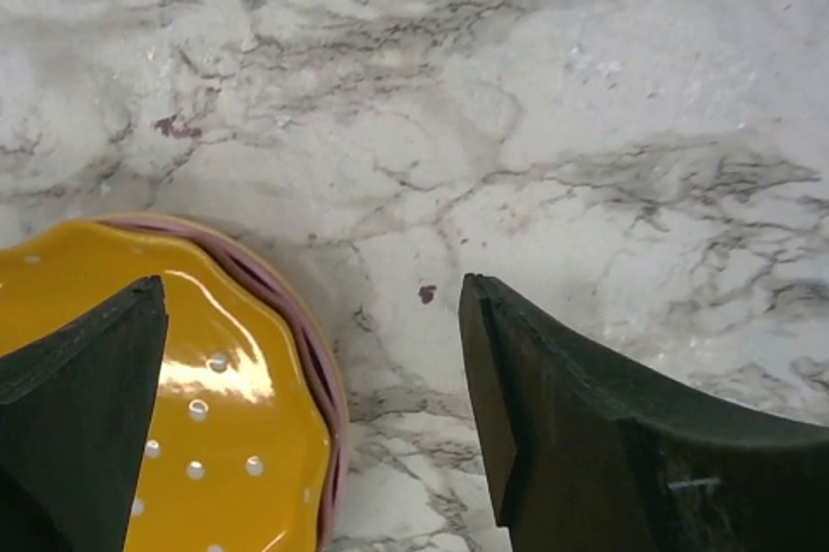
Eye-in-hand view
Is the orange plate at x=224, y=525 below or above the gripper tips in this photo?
below
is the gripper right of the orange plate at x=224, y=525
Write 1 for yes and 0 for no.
1
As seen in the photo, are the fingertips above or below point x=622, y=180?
below
